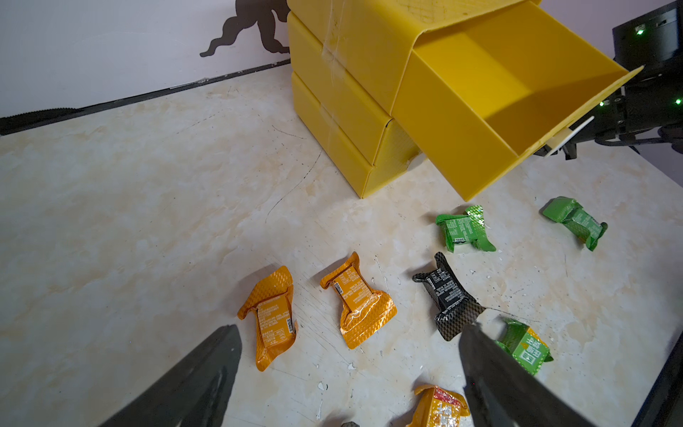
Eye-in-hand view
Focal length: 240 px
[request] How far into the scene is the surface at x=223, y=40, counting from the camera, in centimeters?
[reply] 44.1 centimetres
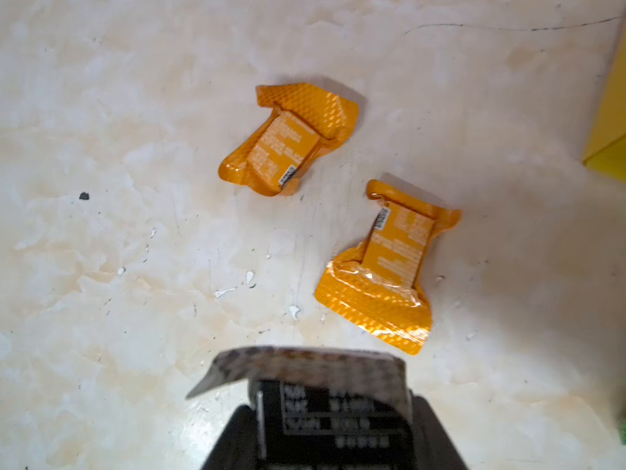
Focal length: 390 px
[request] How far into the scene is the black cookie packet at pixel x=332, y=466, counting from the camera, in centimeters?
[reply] 7.8 centimetres
